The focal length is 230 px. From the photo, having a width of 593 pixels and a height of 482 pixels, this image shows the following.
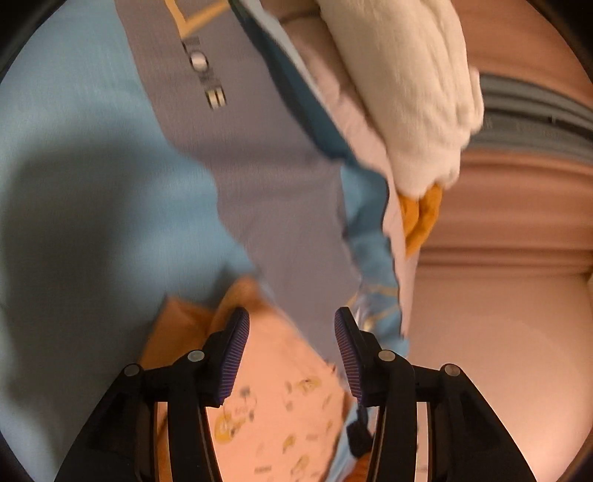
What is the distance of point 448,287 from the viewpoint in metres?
1.130

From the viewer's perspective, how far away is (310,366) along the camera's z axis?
8.22 inches

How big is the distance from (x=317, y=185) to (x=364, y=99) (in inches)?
4.99

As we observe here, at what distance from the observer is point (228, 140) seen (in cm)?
12.6

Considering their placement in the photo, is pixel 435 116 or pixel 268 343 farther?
pixel 435 116

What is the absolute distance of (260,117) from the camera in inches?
5.95

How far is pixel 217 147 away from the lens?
0.389 ft

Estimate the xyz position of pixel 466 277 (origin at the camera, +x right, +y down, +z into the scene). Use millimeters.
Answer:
(1048, 147, 1103)

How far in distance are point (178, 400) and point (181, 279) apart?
0.195 ft

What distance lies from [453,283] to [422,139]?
1.257 m

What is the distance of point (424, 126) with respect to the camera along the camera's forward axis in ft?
0.640

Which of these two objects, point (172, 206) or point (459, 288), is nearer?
point (172, 206)

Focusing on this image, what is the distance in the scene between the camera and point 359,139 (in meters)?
0.241

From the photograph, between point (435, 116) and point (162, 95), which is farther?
point (435, 116)

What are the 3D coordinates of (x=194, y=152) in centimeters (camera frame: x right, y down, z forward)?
(-5.4, -5.3, 10.4)

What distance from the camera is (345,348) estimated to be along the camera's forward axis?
0.316 ft

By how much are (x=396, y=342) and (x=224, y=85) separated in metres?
0.639
